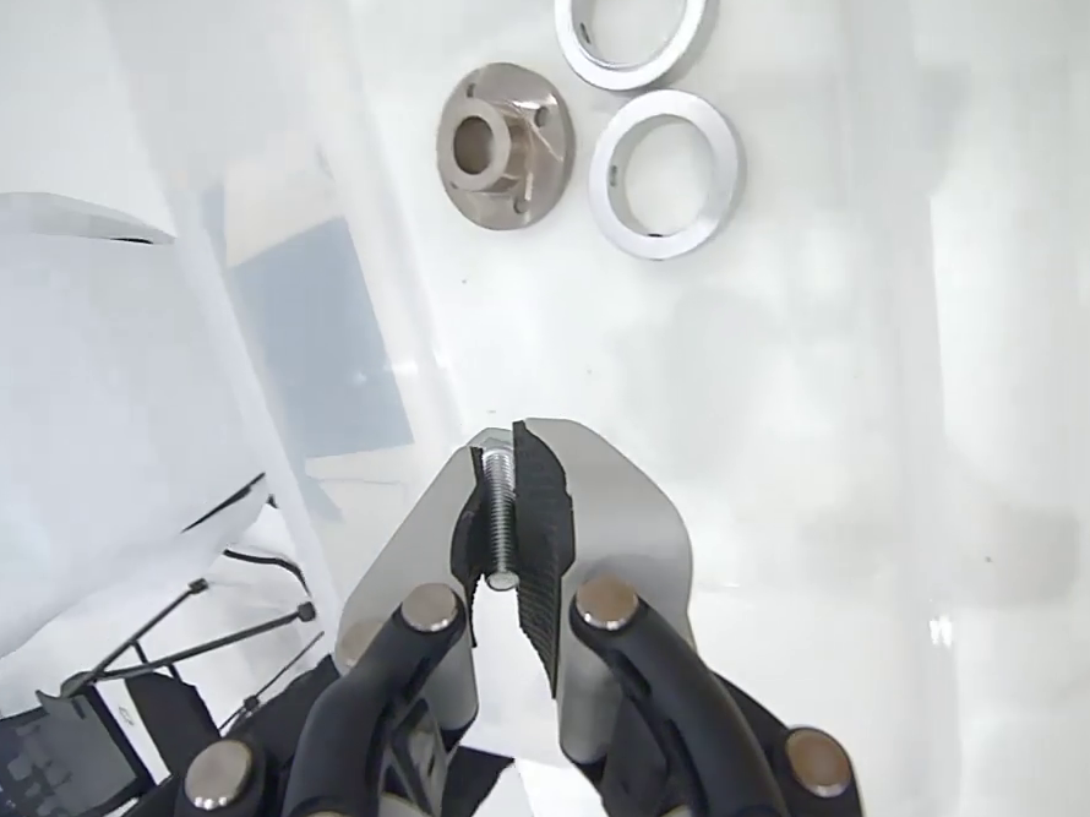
deeper object, the bolt at [497, 526] vs the flange at [505, 143] - The flange
the flange at [505, 143] width estimate - 49 mm
